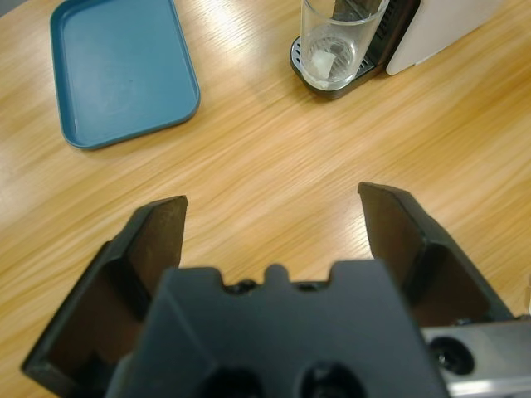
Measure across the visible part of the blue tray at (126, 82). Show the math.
Actual size ≈ 17.6 cm
Opposite edges: (55, 78), (189, 57)
Size in the image = √((189 − 55)² + (78 − 57)²) = 136 px
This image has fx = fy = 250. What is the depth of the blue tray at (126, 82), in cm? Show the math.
Depth = focal length × actual size / size in the image = 250 × 17.6 / 136 = 32.4 cm
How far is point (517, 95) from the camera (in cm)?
29.2
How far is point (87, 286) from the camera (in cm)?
6.5
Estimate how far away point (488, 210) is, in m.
0.268
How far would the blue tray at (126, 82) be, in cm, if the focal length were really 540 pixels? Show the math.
Depth = focal length × actual size / size in the image = 540 × 17.6 / 136 = 69.9 cm
